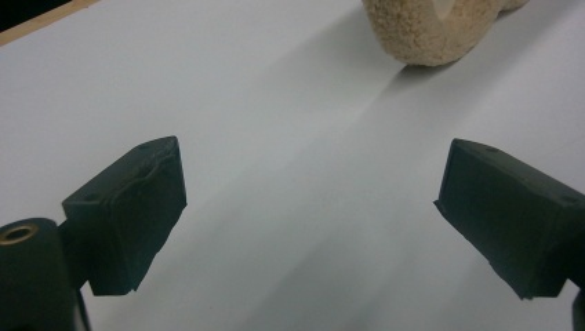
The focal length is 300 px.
Say which is nearer to the lens: the spot at pixel x=432, y=82 or the spot at pixel x=388, y=217.
(a) the spot at pixel x=432, y=82 (b) the spot at pixel x=388, y=217
-> (b)
Going by depth from the camera, is the spot at pixel x=327, y=264 the nearer one relative to the spot at pixel x=210, y=120?
(a) Yes (b) No
-> (a)
So is the spot at pixel x=290, y=276 further from the camera than 9 centimetres, would you say?
(a) No (b) Yes
-> (b)
